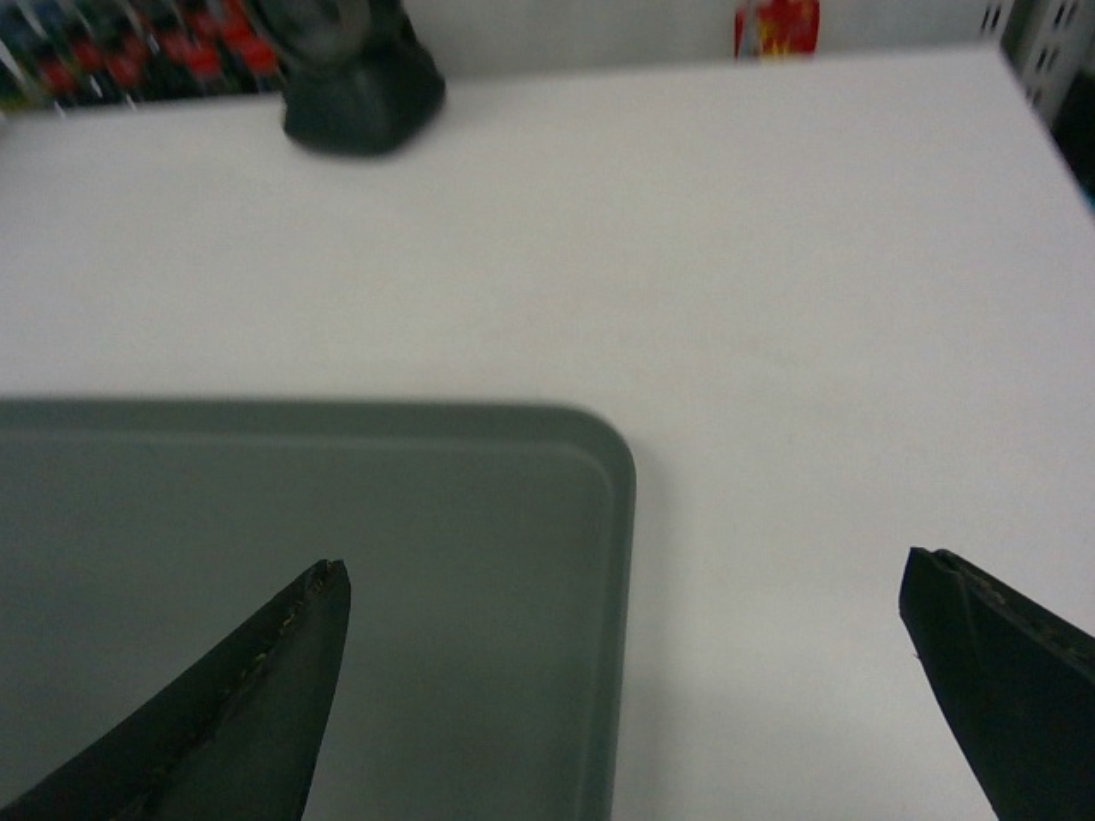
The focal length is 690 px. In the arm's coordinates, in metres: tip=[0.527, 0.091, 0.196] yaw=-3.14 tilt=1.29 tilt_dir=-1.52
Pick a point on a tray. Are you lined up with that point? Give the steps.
Tray: at (457, 623)
Spot straight below the gripper: (656, 800)
Gap right in the picture ≈ -0.062 m
Gap up in the picture ≈ 0.055 m
Picture right, in the arm's axes = (cos(yaw), sin(yaw)) = (cos(-3.14), sin(-3.14)) = (-1.000, -0.002)
Picture up, in the arm's axes = (-sin(yaw), cos(yaw)) = (0.002, -1.000)
Move = gap right × picture right + gap up × picture up = -0.062 × (-1.000, -0.002) + 0.055 × (0.002, -1.000) = (0.062, -0.055) m
Goal = tip + move = (0.527, 0.091) + (0.062, -0.055) = (0.589, 0.036) m
Distance to move = √(0.062² + (-0.055)²) = 0.083 m
Lined up (within 0.02 m)? 0.083 ≥ 0.02, so no
